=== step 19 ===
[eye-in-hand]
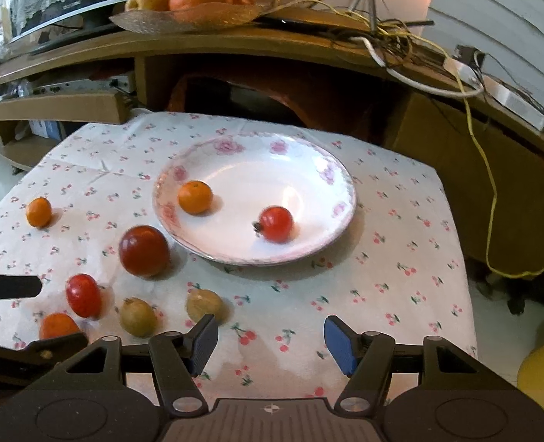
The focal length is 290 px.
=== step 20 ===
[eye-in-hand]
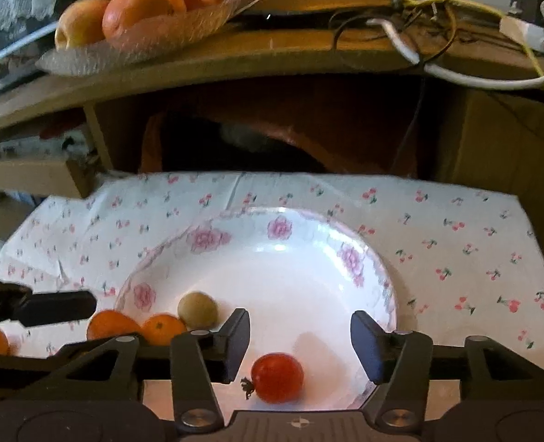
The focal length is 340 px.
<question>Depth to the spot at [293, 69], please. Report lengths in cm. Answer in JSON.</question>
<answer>{"estimate_cm": 26.5}</answer>
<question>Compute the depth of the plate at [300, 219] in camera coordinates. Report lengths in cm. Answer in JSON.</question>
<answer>{"estimate_cm": 24.7}</answer>
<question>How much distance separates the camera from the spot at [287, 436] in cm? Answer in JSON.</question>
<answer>{"estimate_cm": 4.7}</answer>
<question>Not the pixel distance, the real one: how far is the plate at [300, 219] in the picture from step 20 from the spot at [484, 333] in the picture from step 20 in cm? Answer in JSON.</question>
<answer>{"estimate_cm": 15.2}</answer>
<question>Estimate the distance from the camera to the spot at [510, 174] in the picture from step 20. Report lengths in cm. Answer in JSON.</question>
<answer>{"estimate_cm": 26.8}</answer>
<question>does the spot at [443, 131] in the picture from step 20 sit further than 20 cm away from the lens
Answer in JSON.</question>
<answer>{"estimate": true}</answer>
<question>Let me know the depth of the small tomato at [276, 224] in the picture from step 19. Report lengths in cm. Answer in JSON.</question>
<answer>{"estimate_cm": 22.4}</answer>
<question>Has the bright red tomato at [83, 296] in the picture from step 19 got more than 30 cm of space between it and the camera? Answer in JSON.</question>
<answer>{"estimate": false}</answer>
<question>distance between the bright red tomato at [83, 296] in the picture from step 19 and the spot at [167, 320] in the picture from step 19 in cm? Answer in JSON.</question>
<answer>{"estimate_cm": 6.8}</answer>
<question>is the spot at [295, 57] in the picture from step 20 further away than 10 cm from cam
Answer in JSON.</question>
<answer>{"estimate": true}</answer>
